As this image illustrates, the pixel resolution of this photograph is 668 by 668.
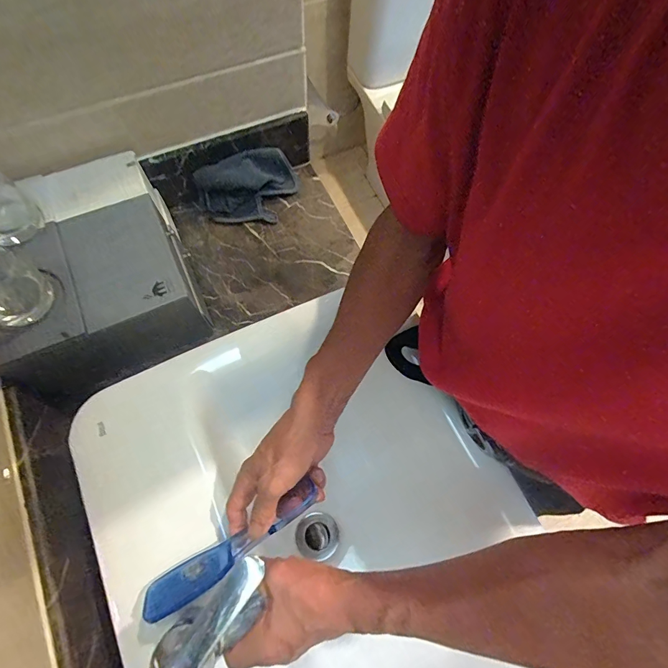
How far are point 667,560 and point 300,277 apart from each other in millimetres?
521

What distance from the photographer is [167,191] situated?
2.008ft

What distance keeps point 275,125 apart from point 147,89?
0.19 m

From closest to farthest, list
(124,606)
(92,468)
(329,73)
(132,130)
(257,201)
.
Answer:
(124,606)
(92,468)
(132,130)
(257,201)
(329,73)

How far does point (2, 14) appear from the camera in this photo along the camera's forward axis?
306 mm

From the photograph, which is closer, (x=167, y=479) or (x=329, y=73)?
(x=167, y=479)

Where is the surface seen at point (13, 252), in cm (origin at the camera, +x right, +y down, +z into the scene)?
(-38.5, -9.8, 45.9)

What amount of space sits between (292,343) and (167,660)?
33.3 centimetres

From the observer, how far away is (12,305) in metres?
0.43

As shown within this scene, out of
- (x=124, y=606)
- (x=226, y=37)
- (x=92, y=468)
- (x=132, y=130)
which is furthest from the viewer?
(x=132, y=130)

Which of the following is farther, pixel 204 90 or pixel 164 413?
pixel 204 90

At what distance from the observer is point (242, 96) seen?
542 mm

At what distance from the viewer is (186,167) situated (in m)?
0.59

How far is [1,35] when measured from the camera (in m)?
0.34

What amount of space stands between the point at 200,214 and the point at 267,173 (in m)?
0.13

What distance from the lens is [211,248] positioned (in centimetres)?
62.3

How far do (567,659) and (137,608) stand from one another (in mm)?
376

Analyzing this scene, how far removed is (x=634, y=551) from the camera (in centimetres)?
21.7

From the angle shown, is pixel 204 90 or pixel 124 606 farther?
pixel 204 90

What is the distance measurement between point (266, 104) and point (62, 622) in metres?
0.68

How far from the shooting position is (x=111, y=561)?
39.3 cm

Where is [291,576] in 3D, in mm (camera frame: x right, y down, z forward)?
(-36, 203, 319)

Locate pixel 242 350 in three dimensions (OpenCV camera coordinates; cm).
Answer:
(-11.9, 2.1, 49.3)
